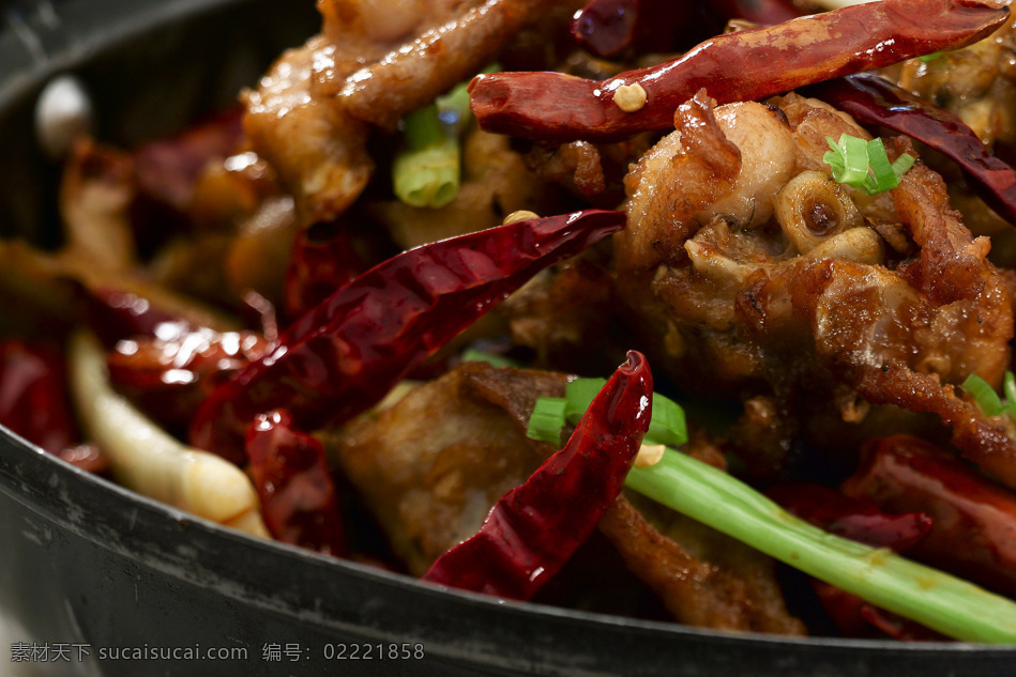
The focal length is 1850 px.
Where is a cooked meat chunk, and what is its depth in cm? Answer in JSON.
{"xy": [805, 283], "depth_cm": 20.5}
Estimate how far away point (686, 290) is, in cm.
20.9
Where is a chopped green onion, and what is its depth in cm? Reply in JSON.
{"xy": [840, 558], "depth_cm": 21.0}
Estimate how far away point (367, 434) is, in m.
0.230
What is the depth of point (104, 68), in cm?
29.6
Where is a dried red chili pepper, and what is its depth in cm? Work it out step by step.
Position in the image: (731, 72)
Endpoints: (480, 123), (1003, 10)
Span in the image = sqrt((1003 - 480)**2 + (123 - 10)**2) = 535 px
True span ~ 6.3 cm
Depth = focal length * true span / span in the image = 1850 * 6.3 / 535 = 21.8 cm
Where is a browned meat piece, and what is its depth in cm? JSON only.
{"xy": [394, 63], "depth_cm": 23.2}
